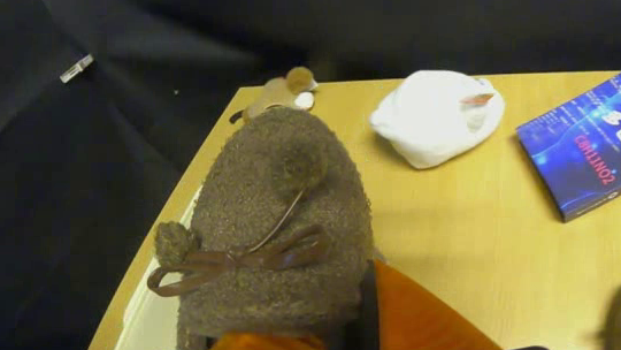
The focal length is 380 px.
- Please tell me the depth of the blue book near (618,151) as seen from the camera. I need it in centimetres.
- 36.6 centimetres
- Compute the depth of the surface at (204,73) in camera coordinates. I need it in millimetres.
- 926 millimetres
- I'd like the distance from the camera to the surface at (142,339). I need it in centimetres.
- 49.9 centimetres
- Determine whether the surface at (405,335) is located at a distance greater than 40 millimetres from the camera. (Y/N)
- Y
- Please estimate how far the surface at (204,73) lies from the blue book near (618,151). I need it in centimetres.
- 91.8 centimetres
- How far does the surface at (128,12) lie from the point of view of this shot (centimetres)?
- 78.4 centimetres
